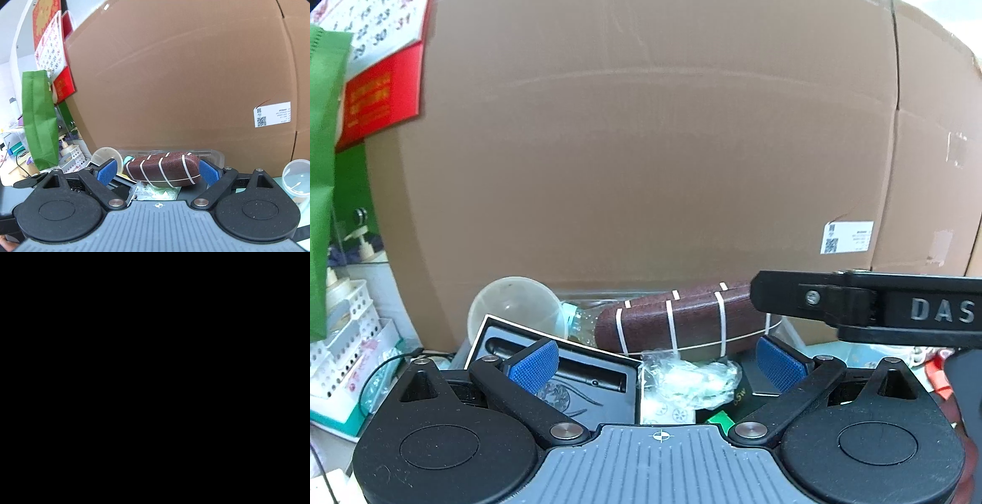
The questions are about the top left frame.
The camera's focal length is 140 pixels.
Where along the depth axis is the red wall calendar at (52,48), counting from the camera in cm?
36.2 centimetres.
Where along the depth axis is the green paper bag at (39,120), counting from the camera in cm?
37.5 centimetres.
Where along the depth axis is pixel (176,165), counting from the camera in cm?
20.2 centimetres.
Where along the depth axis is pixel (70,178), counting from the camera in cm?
7.4 centimetres.
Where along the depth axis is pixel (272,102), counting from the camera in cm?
19.3 centimetres.
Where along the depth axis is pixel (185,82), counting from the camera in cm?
25.0 centimetres.
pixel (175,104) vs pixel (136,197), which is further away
Pixel (175,104).
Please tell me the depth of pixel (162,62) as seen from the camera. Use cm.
24.9 centimetres.
